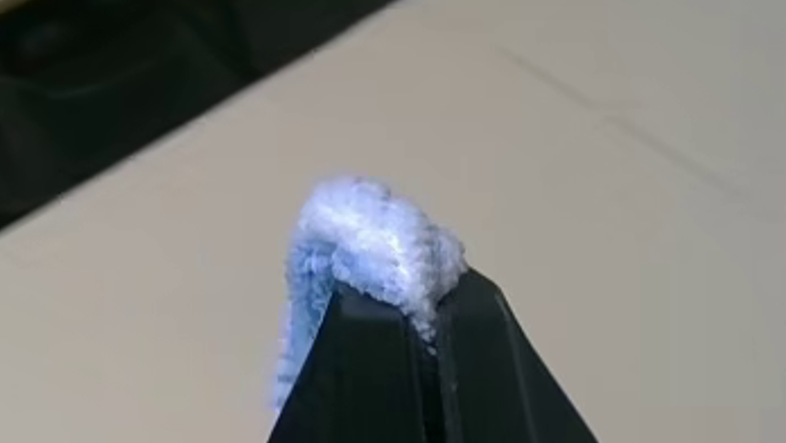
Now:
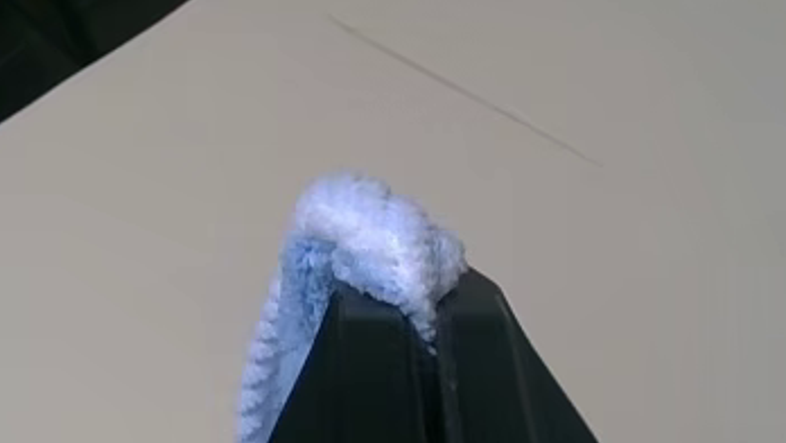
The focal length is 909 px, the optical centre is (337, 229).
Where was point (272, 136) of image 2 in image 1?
[445, 162]
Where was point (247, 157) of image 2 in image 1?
[421, 180]
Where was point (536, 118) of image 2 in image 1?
[714, 164]
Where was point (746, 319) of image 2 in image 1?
out of view
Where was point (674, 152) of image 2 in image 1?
out of view
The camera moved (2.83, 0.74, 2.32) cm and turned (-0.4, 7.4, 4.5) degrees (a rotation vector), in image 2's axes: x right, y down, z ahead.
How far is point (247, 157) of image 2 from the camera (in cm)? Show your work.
In image 1: (421, 180)
Lens distortion: small
Without the rotation = (421, 180) rotated by (0.4, -7.4, -4.5) degrees = (299, 172)
Disparity in x = 299 - 247 = 52 px
Pixels from centre = 299 - 337 = -38 px
Depth = (focal length × move right - pixels from centre × move ahead) / disparity = (909 × 2.83 - (-38) × 2.32) / 52 = (2572.47 - (-88.16)) / 52 = 2660.63 / 52 = 51.2 cm
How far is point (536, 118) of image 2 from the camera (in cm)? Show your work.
In image 1: (714, 164)
Lens distortion: small
Without the rotation = (714, 164) rotated by (0.4, -7.4, -4.5) degrees = (577, 137)
Disparity in x = 577 - 536 = 41 px
Pixels from centre = 577 - 337 = 240 px
Depth = (focal length × move right - pixels from centre × move ahead) / disparity = (909 × 2.83 - 240 × 2.32) / 41 = (2572.47 - 556.8) / 41 = 2015.67 / 41 = 49.2 cm
